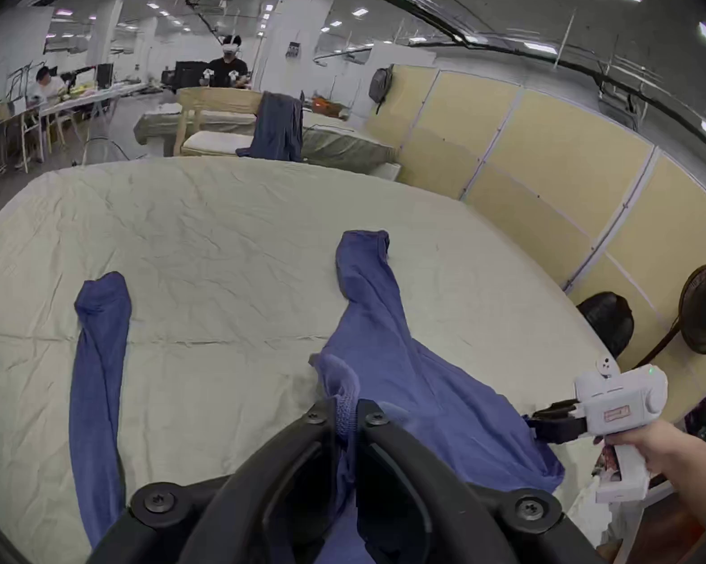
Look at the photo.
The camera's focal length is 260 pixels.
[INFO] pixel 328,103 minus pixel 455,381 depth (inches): 196.5
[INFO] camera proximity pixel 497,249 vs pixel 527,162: pixel 497,249
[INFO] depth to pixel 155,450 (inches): 6.4
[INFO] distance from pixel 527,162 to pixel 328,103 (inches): 225.7
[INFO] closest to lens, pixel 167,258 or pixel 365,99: pixel 167,258
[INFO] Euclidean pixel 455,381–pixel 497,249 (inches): 28.9
